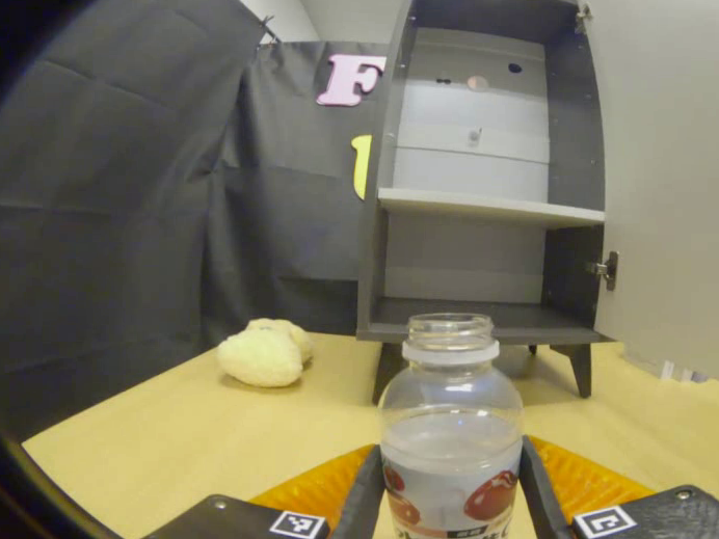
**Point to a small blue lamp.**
not in this picture

